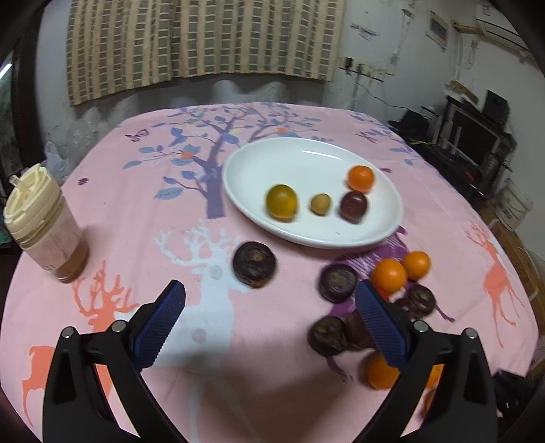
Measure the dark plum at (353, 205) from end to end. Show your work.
True size ≈ 3.8 cm
Edge pixels: (346, 220), (360, 192)
Apparent size = √((360 − 346)² + (220 − 192)²) = 31 px
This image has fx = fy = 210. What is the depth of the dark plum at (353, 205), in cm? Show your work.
Distance from the camera = focal length × true size / apparent size = 210 × 3.8 / 31 = 25.7 cm
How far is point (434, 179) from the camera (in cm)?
38.3
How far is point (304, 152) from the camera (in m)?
0.359
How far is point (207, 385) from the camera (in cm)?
12.0
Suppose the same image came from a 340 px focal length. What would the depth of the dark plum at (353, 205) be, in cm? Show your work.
Distance from the camera = focal length × true size / apparent size = 340 × 3.8 / 31 = 41.7 cm
